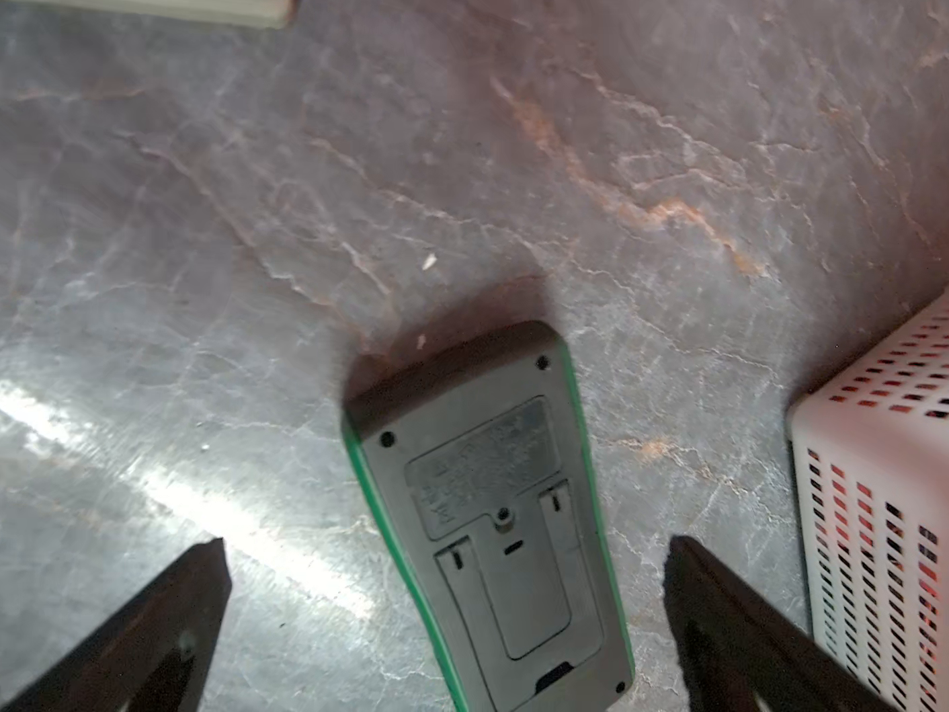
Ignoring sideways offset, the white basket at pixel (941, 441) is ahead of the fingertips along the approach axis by 8.7 cm.
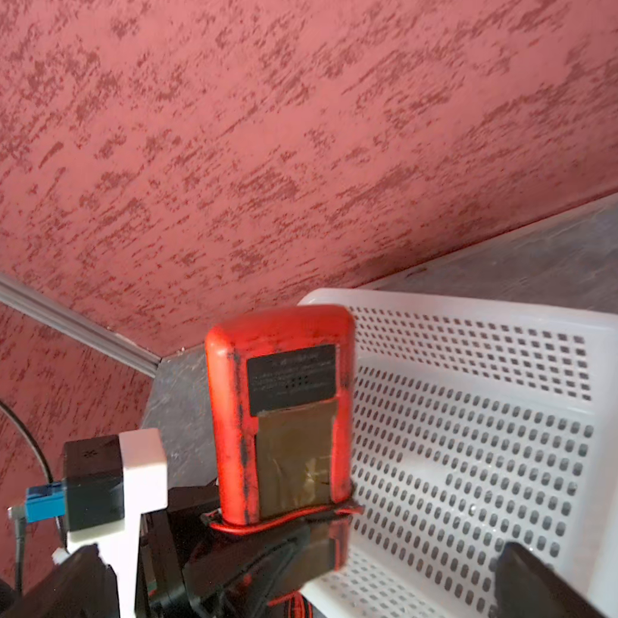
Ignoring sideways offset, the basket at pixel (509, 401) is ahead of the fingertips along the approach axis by 25.9 cm.
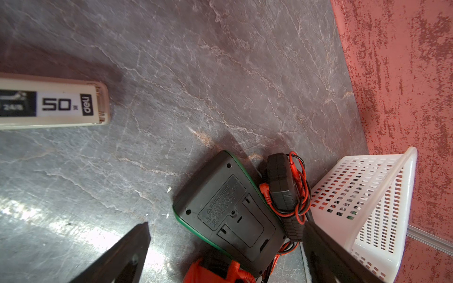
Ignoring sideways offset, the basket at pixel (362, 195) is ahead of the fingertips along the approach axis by 11.9 cm.
